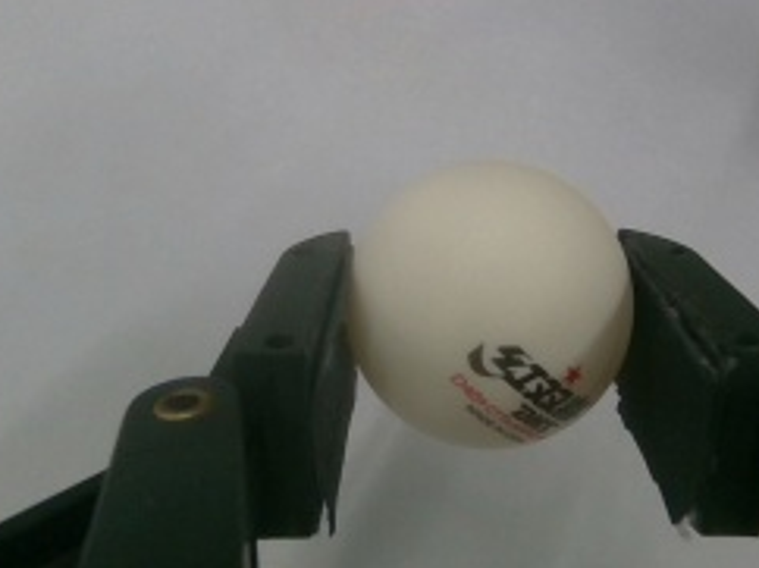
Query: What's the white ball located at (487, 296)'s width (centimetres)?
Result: 3.2 cm
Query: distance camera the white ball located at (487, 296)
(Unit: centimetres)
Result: 6.9 cm
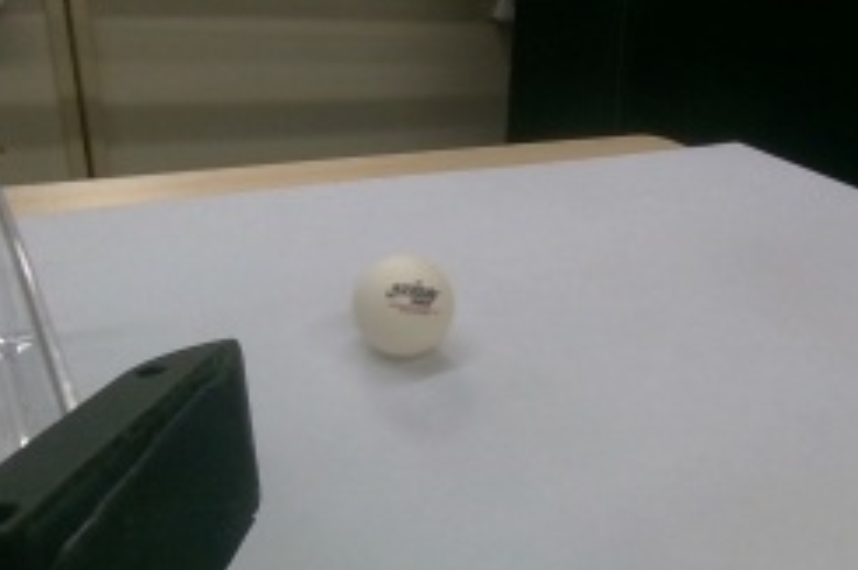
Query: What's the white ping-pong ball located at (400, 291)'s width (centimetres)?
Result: 3.7 cm
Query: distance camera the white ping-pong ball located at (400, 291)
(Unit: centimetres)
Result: 28.2 cm
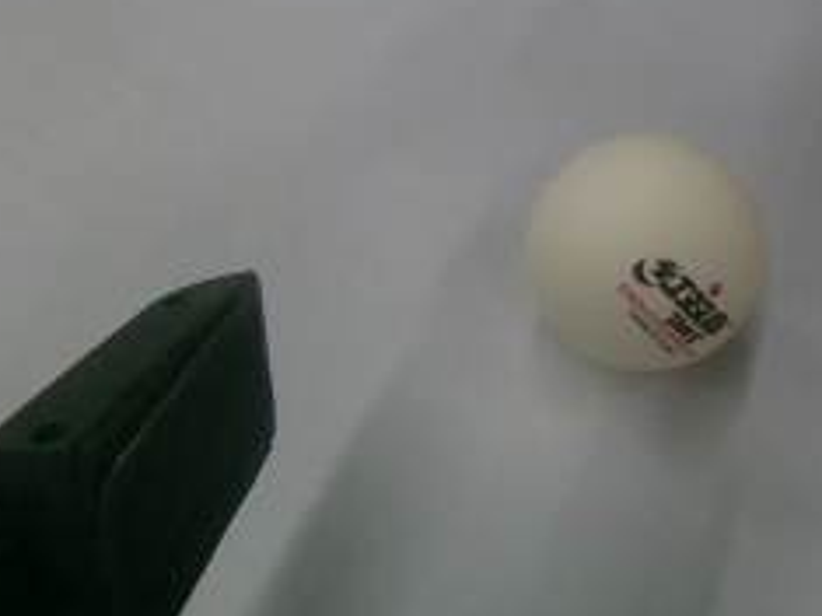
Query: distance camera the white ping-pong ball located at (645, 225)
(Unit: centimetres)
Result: 11.2 cm
